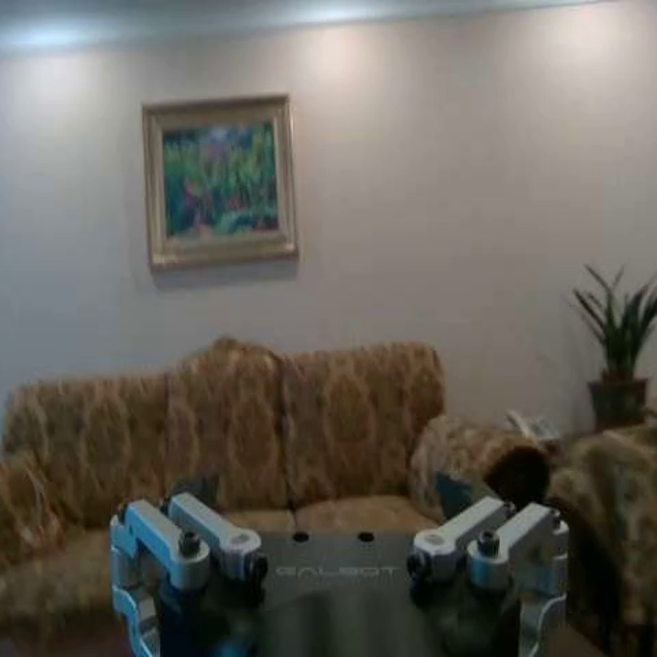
The true width of the framed painting is 0.77 m.
The framed painting and the potted plant are 2.09 m apart.
